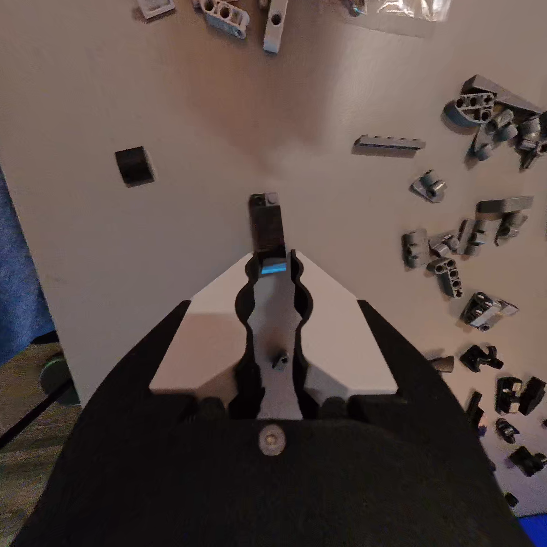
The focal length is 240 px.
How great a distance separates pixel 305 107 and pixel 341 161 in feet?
0.121

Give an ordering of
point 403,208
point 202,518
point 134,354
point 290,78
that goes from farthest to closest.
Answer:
point 403,208
point 290,78
point 134,354
point 202,518

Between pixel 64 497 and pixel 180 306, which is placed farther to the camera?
pixel 180 306

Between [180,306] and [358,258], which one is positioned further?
[358,258]

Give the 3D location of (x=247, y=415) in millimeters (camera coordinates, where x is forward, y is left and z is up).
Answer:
(183, 21, -111)

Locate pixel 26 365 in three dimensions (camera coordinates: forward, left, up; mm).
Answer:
(953, 994, -371)

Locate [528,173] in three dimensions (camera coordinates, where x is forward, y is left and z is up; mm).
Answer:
(156, -167, 65)

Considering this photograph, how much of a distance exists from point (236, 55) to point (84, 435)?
0.174 m

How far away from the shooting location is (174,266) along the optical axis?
154 mm

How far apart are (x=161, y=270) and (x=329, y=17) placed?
17.2cm

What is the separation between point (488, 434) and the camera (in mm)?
206

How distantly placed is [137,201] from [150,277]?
0.047 m

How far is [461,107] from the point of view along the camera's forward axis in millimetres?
137

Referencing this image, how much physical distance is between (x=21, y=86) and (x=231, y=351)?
17.9 centimetres

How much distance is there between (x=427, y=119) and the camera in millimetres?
144

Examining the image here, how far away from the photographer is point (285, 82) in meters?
0.135

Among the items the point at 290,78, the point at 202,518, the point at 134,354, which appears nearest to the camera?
the point at 202,518

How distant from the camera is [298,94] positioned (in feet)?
0.449

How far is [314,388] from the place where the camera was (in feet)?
0.235

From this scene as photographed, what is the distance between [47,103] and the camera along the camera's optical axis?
0.129 meters

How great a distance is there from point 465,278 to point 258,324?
0.153 metres

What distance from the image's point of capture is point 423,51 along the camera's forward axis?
0.136m
